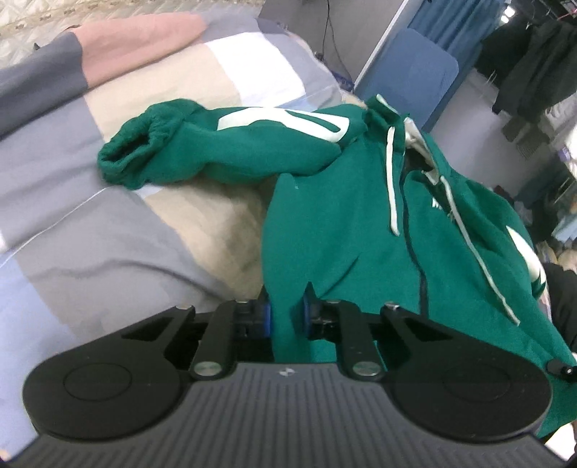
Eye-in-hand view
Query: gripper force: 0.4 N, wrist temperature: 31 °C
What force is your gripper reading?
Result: 0.4 N
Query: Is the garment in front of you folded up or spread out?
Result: It is loosely spread out, with a sleeve stretched to the left.
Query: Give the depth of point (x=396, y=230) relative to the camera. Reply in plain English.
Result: Point (x=396, y=230) is at a depth of 38.6 cm.
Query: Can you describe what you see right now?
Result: A green garment with white drawstrings and white stripes on its sleeves lies on a patchwork-patterned cover in front of my black gripper, with dark clothes in the background at the right.
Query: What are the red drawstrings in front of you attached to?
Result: The drawstrings are white, on a green garment.
